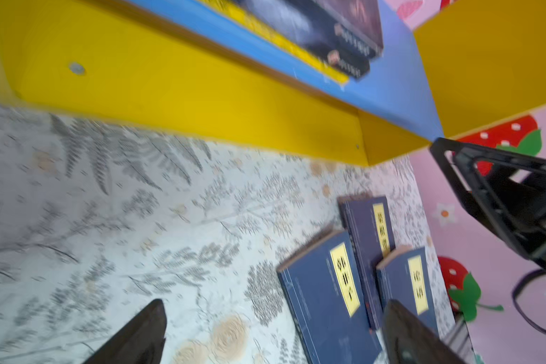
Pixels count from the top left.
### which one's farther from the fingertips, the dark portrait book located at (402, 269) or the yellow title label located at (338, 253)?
The dark portrait book.

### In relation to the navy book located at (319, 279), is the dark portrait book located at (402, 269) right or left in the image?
Right.

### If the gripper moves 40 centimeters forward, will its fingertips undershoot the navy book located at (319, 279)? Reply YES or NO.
NO.

